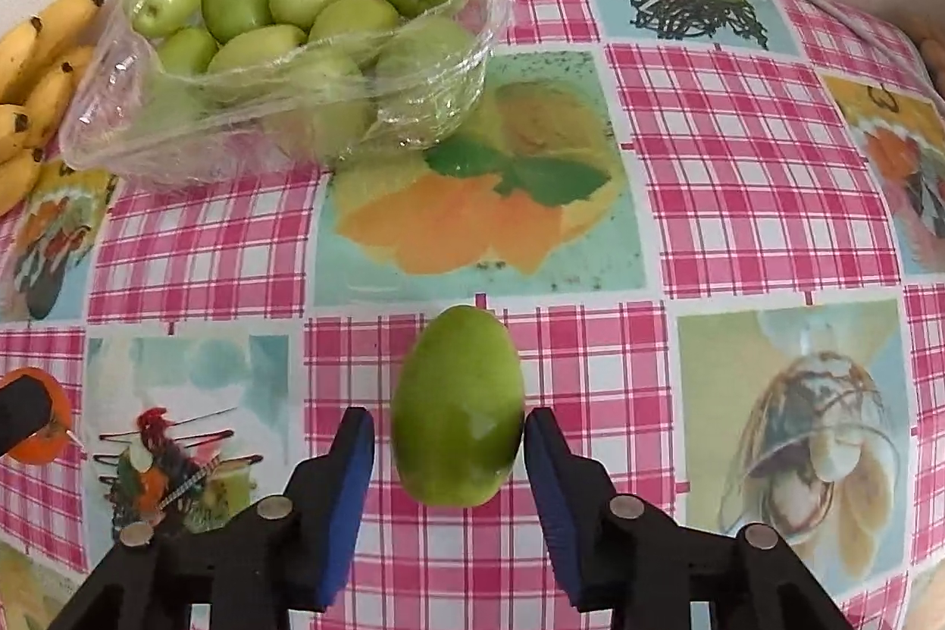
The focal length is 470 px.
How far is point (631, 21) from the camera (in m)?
0.180
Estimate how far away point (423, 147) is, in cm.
15.8
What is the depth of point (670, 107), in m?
0.164
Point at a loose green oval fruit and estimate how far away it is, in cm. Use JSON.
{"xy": [456, 404], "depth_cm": 11.2}
